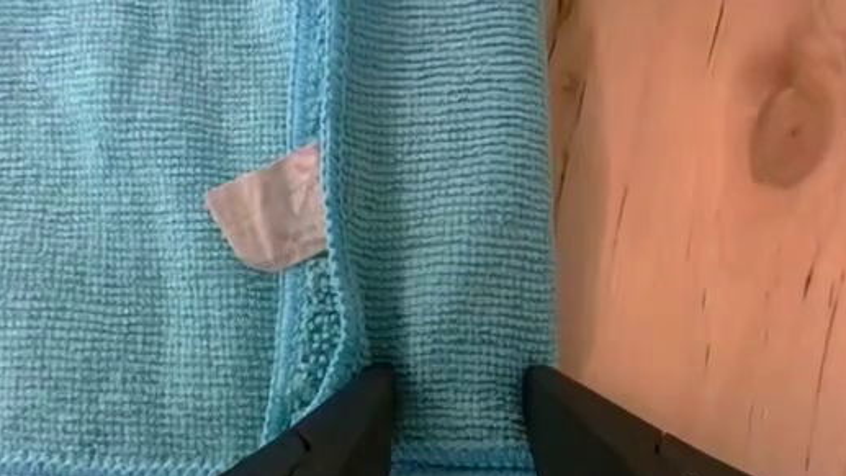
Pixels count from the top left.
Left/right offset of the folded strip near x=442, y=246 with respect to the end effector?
Left by 6 millimeters.
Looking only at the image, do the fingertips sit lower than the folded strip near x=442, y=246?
Yes.
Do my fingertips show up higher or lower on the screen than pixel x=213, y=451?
Higher.
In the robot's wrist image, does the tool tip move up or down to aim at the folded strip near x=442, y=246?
Up.
